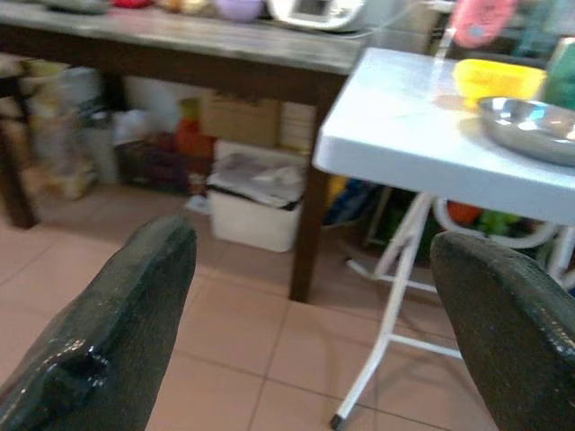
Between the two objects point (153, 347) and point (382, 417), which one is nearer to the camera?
point (153, 347)

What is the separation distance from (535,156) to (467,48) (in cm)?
66.2

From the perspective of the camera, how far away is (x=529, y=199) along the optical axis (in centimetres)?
34.4

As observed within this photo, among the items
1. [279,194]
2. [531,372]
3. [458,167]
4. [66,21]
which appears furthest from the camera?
[279,194]

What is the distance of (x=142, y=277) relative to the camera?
0.221 ft

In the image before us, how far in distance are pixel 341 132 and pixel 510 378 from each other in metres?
0.325

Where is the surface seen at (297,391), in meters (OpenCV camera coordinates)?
(0.012, 0.435, 0.895)

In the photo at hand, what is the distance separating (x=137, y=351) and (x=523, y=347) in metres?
0.069

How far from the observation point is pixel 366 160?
14.43 inches

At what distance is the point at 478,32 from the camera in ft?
2.848

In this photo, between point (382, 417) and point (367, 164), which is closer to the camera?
point (367, 164)

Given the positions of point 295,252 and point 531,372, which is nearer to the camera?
point 531,372

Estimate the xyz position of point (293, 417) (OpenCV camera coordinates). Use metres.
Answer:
(0.001, 0.470, 0.843)

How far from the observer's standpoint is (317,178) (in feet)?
2.888

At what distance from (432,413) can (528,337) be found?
0.981 meters

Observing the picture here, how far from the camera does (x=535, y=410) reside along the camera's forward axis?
63mm

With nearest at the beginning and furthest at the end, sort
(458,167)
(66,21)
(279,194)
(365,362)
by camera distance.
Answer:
(458,167)
(66,21)
(365,362)
(279,194)

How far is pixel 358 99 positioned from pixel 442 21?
27.57 inches

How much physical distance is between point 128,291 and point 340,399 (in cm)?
94.5

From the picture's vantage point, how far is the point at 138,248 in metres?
0.076

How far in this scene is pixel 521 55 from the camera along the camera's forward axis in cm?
88.9

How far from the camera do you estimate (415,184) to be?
366 millimetres

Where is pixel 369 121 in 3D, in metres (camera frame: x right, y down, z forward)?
(0.088, -0.106, 0.423)
